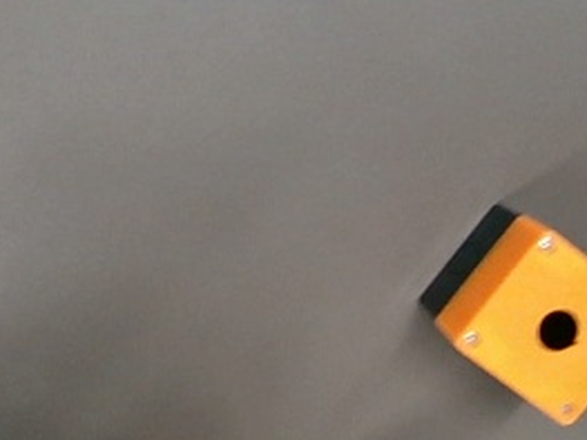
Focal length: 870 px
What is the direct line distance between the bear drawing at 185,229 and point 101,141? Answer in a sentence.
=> I can't see the bear drawing here.
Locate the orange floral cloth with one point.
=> I don't see any orange floral cloth in this image.
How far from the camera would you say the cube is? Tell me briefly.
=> Depth: 449 mm.
